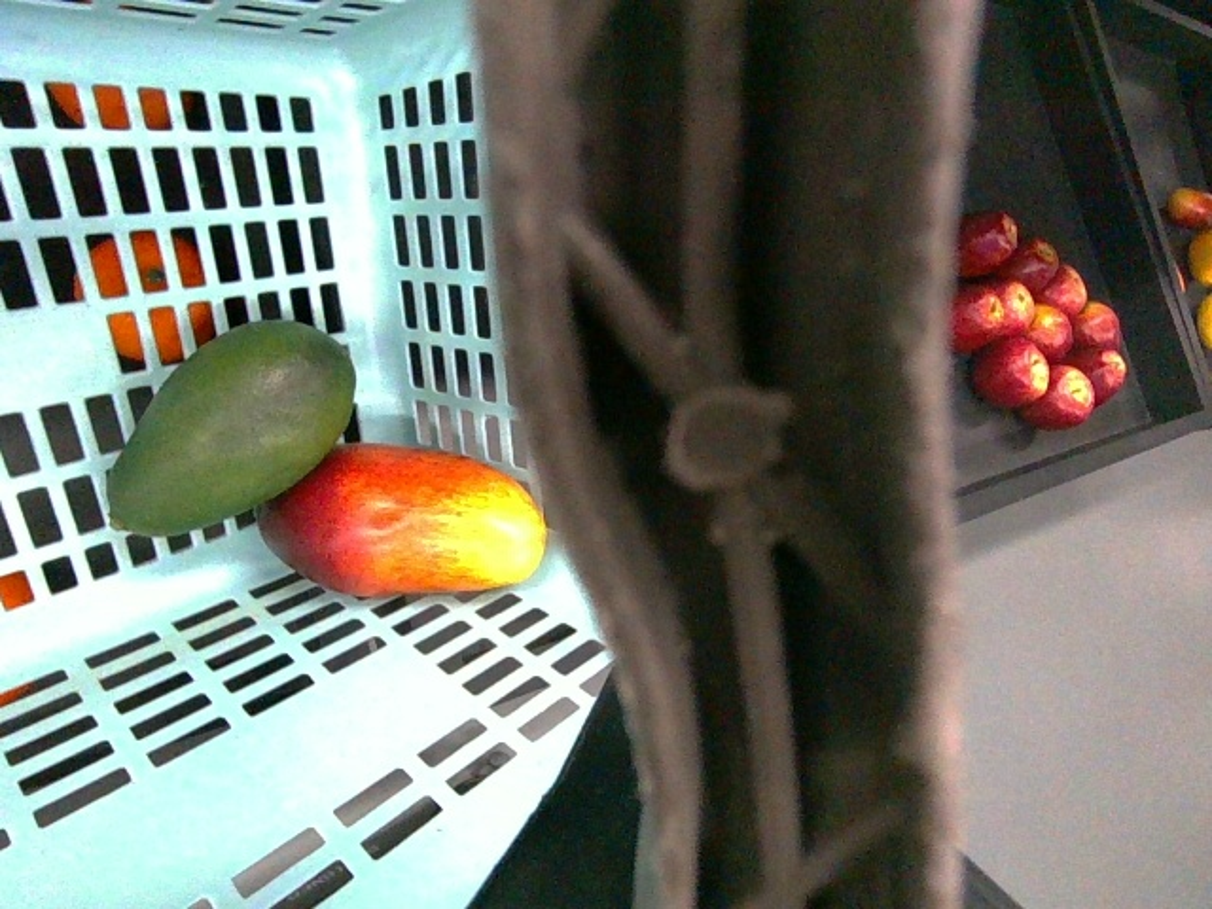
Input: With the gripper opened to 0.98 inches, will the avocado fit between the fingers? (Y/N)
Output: N
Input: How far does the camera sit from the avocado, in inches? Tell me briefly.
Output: Around 10.2 inches.
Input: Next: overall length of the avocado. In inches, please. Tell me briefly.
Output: I'd put the avocado at 3.8 inches.
